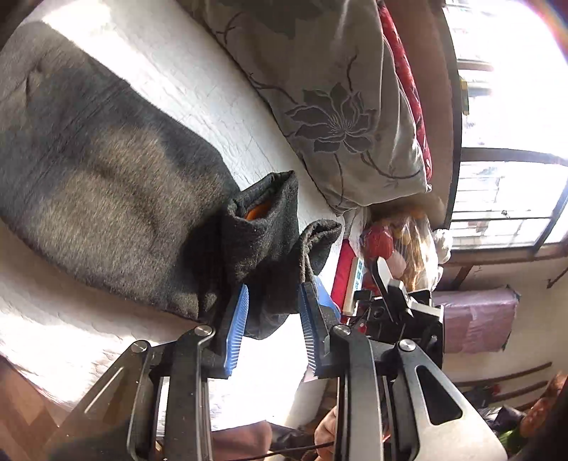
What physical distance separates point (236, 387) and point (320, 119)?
1.519 ft

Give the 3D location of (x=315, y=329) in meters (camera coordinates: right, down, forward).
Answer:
(0.016, 0.038, 0.079)

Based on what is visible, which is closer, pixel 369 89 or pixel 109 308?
pixel 109 308

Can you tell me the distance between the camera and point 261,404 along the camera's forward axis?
32.0cm

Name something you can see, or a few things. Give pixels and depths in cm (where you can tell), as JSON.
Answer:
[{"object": "white quilted bed", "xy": [198, 71], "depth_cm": 21.1}, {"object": "floral grey pillow", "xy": [337, 105], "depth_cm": 31.2}, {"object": "dark grey pants", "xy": [105, 195], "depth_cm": 9.7}, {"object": "bright window", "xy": [514, 177]}]

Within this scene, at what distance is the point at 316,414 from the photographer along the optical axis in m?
1.708

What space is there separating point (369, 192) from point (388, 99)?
21.4 centimetres

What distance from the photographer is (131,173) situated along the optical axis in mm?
107

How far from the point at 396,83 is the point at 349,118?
0.117 metres

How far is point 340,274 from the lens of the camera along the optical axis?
0.728 m

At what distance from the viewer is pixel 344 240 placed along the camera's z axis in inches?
30.36

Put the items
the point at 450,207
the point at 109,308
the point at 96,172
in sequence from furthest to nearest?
the point at 450,207
the point at 109,308
the point at 96,172

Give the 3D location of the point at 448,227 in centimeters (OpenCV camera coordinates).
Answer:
(99.8, -3.3, 95.1)

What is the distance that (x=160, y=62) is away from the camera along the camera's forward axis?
0.537 ft

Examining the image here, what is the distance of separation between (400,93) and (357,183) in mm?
218

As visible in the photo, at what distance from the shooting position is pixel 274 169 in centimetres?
35.2

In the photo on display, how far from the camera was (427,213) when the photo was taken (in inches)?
36.75

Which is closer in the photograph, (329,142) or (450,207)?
(329,142)
